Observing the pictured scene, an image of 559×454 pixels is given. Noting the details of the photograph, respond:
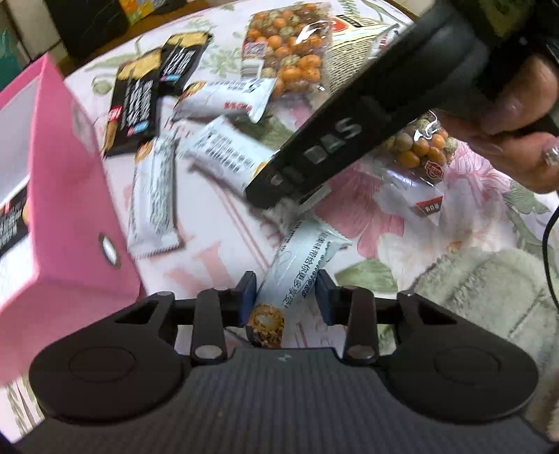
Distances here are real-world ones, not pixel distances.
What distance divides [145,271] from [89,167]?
9.6cm

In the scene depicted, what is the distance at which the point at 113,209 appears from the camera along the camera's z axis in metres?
0.185

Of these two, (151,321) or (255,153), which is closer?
(151,321)

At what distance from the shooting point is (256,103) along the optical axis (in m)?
0.181

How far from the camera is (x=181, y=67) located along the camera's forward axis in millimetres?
231

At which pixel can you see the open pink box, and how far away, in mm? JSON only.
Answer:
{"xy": [70, 209], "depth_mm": 109}

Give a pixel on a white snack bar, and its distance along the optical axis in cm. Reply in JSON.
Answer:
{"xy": [297, 265], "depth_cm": 14.9}

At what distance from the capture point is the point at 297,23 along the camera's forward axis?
0.219m

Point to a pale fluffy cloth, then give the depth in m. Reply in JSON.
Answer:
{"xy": [489, 286], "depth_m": 0.144}

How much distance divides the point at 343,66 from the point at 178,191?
0.192 meters

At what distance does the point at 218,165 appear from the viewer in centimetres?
17.5

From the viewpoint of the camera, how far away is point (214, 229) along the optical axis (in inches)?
7.40

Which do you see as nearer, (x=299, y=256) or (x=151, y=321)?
(x=151, y=321)

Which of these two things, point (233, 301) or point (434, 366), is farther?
point (233, 301)

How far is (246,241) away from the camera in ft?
0.605

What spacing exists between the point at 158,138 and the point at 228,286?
0.132 metres

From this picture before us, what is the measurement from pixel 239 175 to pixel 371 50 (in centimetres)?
19.2

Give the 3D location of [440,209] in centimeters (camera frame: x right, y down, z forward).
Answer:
(14.6, -0.6, 20.9)

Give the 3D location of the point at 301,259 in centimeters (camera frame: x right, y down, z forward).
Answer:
(1.1, 2.5, 15.1)

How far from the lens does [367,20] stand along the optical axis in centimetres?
24.6
